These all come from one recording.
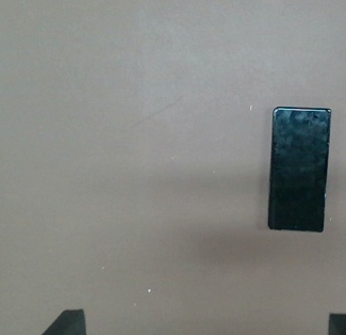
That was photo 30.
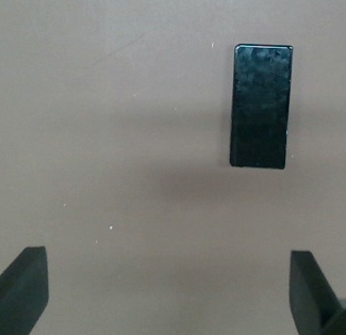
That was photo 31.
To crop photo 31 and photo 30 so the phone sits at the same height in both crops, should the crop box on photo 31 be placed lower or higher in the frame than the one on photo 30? Higher.
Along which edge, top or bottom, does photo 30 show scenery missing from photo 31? Top.
